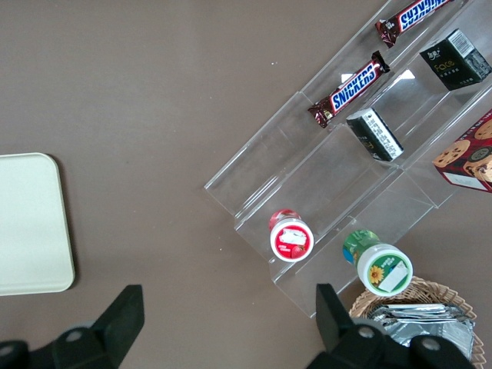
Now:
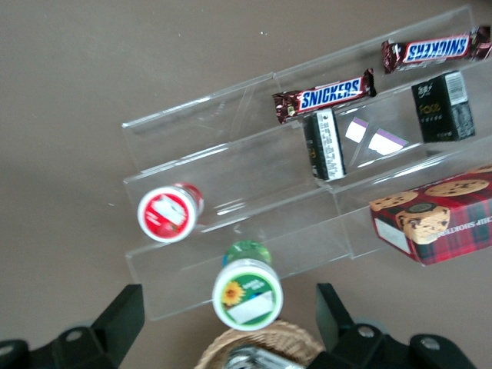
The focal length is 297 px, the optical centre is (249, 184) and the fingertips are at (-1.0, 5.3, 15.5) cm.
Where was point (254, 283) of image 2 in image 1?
[388, 261]
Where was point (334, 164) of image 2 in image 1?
[391, 147]
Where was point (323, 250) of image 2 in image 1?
[412, 212]
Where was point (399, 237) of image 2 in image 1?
[472, 181]
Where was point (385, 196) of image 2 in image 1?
[442, 151]
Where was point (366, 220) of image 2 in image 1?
[434, 174]
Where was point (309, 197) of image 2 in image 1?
[386, 179]
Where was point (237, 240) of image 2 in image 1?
[345, 234]
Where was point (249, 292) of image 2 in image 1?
[387, 268]
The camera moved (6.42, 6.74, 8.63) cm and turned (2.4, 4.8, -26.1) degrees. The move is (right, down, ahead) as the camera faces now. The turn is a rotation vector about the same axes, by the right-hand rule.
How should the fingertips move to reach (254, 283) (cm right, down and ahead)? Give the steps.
Match in image 1: (388, 261)
Lens distortion: small
Corrected for the turn = (388, 261) rotated by (-2.4, -4.8, 26.1) degrees = (312, 319)
Disparity in x = 312 - 254 = 58 px
Pixels from centre = 312 - 249 = 63 px
Depth = (focal length * move right - pixels from centre * move ahead) / disparity = (297 * 6.42 - 63 * 8.63) / 58 = (1906.74 - 543.69) / 58 = 1363.05 / 58 = 23.5 cm
Right of the camera = (x - centre x) * depth / focal length = (254 - 249) * 23.5 / 297 = 0.4 cm
Down from the camera = (y - centre y) * depth / focal length = (283 - 184) * 23.5 / 297 = 7.8 cm
From the fingertips = (right, down, depth) - fingertips = (0.4, 7.8, 23.5) - (-1.0, 5.3, 15.5) = (1.4, 2.5, 8.0) cm
Between the fingers? no
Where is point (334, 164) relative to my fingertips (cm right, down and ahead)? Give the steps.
Match in image 1: (391, 147)
Lens distortion: small
Corrected for the turn = (391, 147) rotated by (-2.4, -4.8, 26.1) degrees = (361, 219)
Disparity in y = 219 - 164 = 55 px
Pixels from centre = 219 - 184 = 35 px
Depth = (focal length * move down - pixels from centre * move ahead) / disparity = (297 * 6.74 - 35 * 8.63) / 55 = (2001.78 - 302.05) / 55 = 1699.73 / 55 = 30.9 cm
Right of the camera = (x - centre x) * depth / focal length = (334 - 249) * 30.9 / 297 = 8.8 cm
Down from the camera = (y - centre y) * depth / focal length = (164 - 184) * 30.9 / 297 = -2.1 cm
From the fingertips = (right, down, depth) - fingertips = (8.8, -2.1, 30.9) - (-1.0, 5.3, 15.5) = (9.8, -7.4, 15.4) cm
Between the fingers? no
